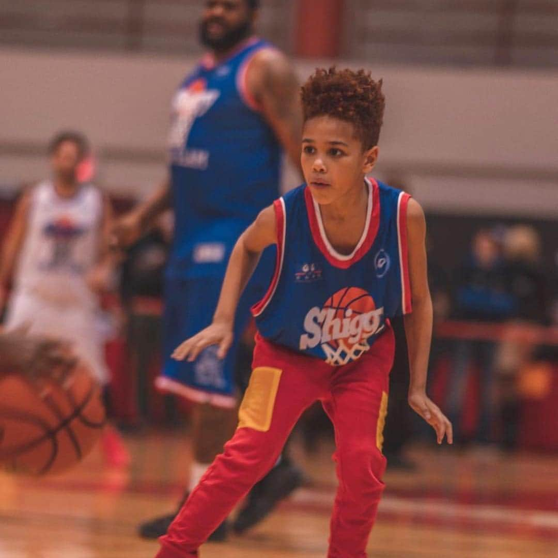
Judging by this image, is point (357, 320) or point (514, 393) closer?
point (357, 320)

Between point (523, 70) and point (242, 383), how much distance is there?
39.9ft

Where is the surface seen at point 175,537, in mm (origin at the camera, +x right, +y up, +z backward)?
(-274, -683, -6094)

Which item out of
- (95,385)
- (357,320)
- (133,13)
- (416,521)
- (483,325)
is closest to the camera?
(357,320)

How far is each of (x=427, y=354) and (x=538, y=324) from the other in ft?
43.3

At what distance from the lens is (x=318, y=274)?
6352 mm

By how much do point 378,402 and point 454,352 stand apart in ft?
43.0

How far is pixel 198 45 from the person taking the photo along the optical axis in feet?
79.1

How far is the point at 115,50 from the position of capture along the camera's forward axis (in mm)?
24203

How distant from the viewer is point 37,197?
13.8 m

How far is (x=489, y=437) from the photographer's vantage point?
63.2 ft

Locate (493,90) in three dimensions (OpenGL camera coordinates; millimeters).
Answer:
(2019, 1775, -21719)

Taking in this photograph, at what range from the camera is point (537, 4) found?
944 inches

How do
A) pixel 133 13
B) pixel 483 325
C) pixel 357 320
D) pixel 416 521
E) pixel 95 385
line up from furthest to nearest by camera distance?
pixel 133 13 > pixel 483 325 > pixel 416 521 > pixel 95 385 > pixel 357 320

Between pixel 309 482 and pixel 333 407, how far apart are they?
6.81m

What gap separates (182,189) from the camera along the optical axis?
9.11 meters

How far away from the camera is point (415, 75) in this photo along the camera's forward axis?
21687mm

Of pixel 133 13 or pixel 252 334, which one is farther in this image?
pixel 133 13

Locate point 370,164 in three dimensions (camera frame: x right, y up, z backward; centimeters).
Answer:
(25, 31, -627)

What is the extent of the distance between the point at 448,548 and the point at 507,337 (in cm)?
1026

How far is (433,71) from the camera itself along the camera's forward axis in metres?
21.8

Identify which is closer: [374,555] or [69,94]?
[374,555]

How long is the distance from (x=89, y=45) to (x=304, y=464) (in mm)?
9719
